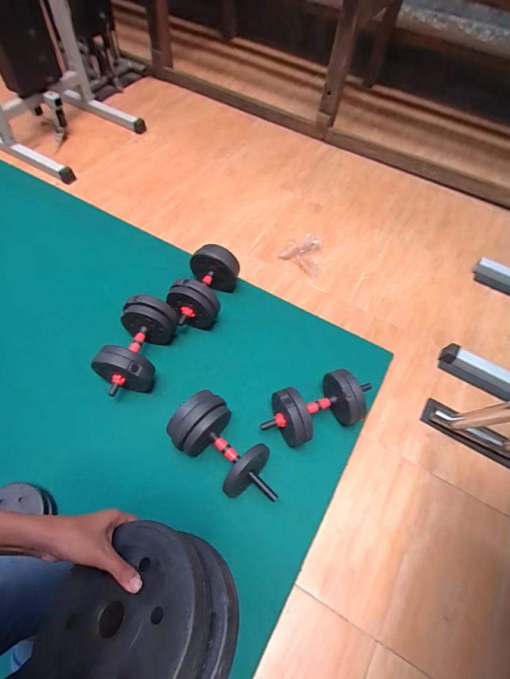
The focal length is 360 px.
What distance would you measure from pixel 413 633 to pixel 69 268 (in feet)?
6.254

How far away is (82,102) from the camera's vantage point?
2.058 metres

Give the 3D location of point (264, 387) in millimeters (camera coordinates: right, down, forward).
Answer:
(31, 172, 1245)

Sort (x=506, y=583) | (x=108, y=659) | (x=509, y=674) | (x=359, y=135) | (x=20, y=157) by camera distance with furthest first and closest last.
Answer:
(x=359, y=135) → (x=20, y=157) → (x=506, y=583) → (x=509, y=674) → (x=108, y=659)

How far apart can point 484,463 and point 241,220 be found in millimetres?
1398

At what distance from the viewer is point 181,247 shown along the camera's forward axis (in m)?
1.595

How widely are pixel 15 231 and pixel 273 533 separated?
5.854 ft

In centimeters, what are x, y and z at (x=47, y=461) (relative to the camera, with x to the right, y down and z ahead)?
(-65.0, 38.4, 108.6)

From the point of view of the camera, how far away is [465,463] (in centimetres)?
116.2

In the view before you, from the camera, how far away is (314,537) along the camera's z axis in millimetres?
1011

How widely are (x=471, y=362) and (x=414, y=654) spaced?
35.43 inches

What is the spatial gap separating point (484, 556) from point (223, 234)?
1.502m

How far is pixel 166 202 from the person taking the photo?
1729mm

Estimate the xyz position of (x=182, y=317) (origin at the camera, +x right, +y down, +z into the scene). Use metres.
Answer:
(-0.264, -0.079, 1.287)

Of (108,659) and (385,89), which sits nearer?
(108,659)

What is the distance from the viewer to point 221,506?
104.4 centimetres

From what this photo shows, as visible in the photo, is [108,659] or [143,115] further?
[143,115]

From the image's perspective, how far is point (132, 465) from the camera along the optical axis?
111.3cm

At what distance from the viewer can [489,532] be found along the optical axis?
1.051 m

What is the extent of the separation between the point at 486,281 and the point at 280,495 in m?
1.251

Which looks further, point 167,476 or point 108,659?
point 167,476

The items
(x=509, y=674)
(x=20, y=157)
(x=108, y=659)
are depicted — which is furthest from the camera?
(x=20, y=157)

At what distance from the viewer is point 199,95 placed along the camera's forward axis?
2.156 m
